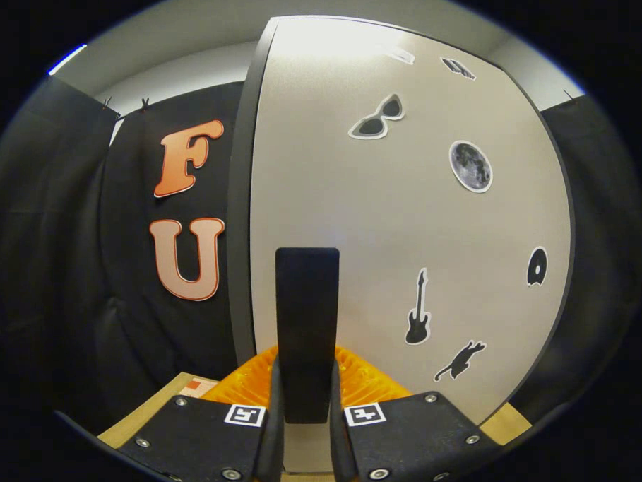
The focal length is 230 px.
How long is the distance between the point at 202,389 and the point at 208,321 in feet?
0.950

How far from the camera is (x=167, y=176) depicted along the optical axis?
0.697 metres

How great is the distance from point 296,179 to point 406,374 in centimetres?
19.7

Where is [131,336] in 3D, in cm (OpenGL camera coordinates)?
(-74.1, -42.7, -60.5)

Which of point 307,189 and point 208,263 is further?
point 208,263

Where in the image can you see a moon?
(471, 166)

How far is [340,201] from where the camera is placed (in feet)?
0.517

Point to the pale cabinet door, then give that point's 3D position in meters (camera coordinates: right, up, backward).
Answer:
[400,220], at (0.055, 0.017, -0.154)

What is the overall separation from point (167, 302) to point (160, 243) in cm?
24.6

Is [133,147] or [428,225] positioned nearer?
[428,225]

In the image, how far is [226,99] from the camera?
0.709 m

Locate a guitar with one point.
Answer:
(418, 310)

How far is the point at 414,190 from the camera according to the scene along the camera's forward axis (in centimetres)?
15.3

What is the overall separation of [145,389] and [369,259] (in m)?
1.094

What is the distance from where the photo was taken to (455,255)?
150 millimetres

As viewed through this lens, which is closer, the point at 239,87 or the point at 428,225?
the point at 428,225

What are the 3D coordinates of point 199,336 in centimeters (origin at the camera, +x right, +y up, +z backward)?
(-42.7, -38.4, -67.4)

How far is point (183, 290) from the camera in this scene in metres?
0.678

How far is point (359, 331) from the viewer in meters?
0.154

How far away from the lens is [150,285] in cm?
67.7

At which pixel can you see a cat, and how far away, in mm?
(460, 360), 149 mm
